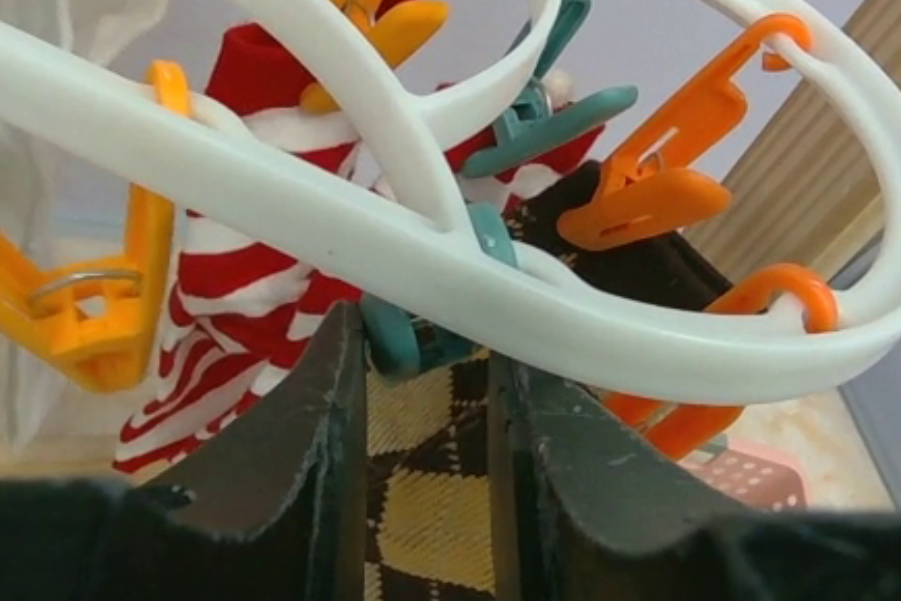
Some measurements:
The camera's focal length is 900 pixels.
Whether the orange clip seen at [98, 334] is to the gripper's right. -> nope
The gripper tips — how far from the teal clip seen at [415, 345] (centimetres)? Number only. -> 1.3
